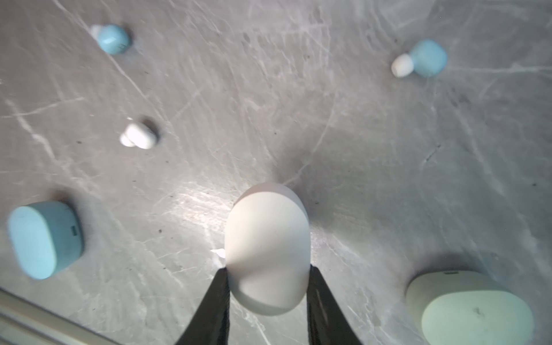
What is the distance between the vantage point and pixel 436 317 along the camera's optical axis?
117mm

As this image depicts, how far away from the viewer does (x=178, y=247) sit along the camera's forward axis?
0.547ft

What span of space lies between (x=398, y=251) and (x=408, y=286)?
0.03 m

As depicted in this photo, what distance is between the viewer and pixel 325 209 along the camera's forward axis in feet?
0.47

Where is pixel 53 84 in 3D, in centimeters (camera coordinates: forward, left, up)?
(16.7, 18.7, 6.6)

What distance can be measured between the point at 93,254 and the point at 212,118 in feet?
0.55

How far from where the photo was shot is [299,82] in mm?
138

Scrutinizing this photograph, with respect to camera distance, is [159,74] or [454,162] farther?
[159,74]

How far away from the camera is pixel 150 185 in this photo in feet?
0.54

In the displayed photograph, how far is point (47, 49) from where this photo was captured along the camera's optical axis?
0.16 metres

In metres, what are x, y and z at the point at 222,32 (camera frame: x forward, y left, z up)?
(0.141, 0.034, 0.092)

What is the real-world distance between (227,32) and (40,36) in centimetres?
16.6

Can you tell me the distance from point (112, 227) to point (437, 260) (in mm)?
264

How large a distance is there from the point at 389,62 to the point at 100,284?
29.9 centimetres

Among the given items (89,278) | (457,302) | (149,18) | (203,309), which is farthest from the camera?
(89,278)

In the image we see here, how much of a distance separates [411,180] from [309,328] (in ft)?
0.36

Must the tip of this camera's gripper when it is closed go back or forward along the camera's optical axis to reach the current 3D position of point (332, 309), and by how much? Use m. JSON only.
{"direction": "back", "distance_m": 0.028}

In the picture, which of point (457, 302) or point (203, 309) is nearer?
point (203, 309)

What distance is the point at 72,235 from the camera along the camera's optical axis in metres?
0.17

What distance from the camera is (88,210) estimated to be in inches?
6.94

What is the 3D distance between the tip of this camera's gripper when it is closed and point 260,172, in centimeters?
7.2

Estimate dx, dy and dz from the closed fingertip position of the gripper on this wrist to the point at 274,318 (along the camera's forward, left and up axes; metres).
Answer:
(0.066, -0.005, -0.067)

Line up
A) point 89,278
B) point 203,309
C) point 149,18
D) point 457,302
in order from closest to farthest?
point 203,309, point 457,302, point 149,18, point 89,278

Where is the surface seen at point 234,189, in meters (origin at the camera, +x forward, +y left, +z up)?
(0.153, 0.028, -0.017)

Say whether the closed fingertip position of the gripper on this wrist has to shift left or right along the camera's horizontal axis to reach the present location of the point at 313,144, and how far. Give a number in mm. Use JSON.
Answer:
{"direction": "right", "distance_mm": 33}

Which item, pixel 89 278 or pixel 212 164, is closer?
pixel 212 164

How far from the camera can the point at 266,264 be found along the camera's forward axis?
0.283ft
